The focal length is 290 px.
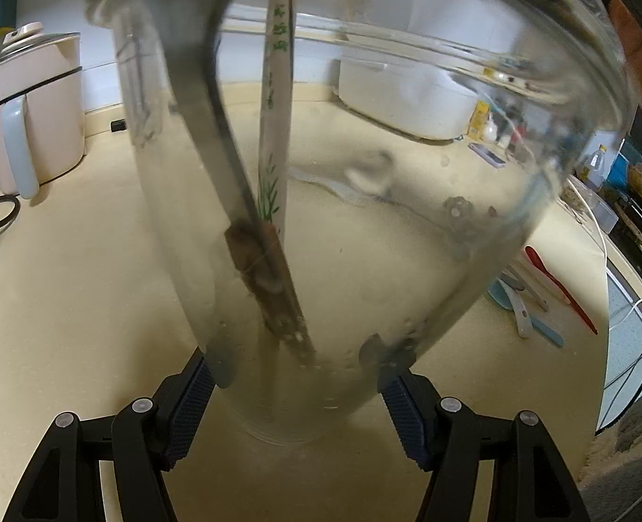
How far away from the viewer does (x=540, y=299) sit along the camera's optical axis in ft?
0.712

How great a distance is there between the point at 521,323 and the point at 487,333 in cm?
4.5

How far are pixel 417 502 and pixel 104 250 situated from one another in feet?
0.853

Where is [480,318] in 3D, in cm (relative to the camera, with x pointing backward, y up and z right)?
(-19.0, -4.2, 12.0)

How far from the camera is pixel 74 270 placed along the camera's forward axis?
0.158 metres

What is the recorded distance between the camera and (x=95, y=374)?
112 millimetres

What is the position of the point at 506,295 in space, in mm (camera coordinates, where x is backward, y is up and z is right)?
(-214, -28, 163)

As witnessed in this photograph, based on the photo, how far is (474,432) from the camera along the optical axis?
6.4 cm

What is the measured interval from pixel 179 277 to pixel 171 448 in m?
0.137

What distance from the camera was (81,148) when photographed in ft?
0.897

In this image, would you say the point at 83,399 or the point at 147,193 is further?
the point at 147,193

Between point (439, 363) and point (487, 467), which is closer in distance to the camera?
point (487, 467)

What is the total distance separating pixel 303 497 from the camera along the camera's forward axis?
9.4cm

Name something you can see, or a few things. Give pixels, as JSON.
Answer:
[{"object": "knife", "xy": [265, 264]}]

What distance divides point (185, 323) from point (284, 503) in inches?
4.38

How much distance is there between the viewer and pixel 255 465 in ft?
0.335

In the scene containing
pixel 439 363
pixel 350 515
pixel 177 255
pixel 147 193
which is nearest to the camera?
pixel 350 515

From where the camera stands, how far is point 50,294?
0.137 meters
